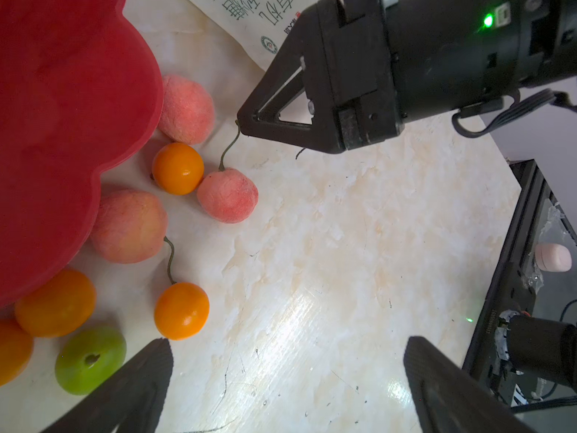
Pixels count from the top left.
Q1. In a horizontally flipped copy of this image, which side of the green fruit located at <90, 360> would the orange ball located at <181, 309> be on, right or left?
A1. left

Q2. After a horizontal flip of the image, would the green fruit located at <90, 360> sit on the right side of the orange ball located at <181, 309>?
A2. yes

